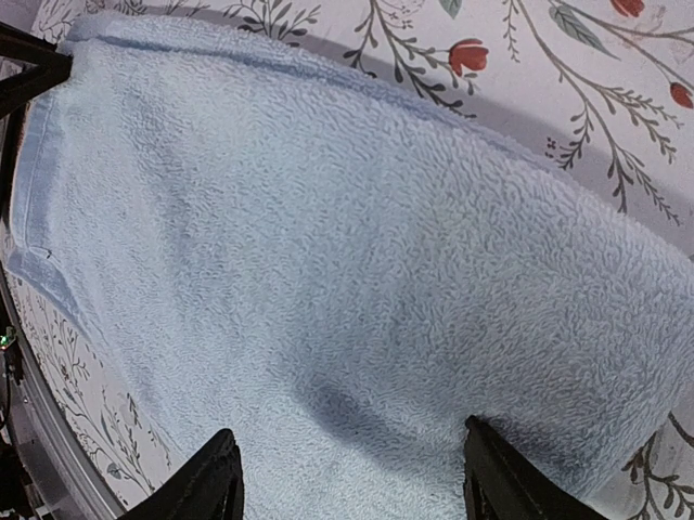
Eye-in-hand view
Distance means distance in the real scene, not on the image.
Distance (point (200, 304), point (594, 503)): 6 inches.
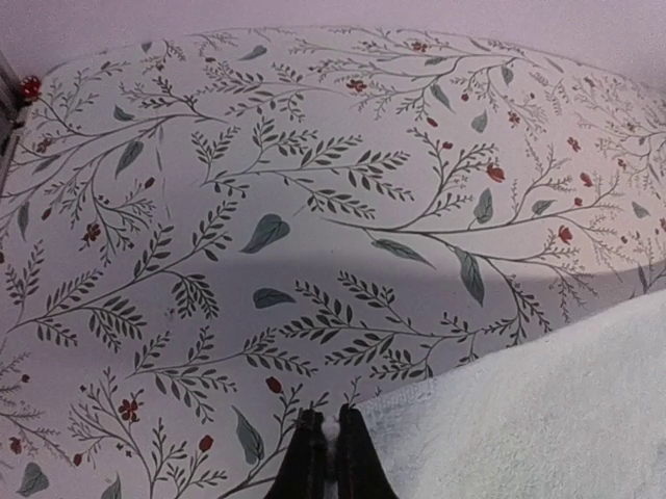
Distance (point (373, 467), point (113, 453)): 7 inches.
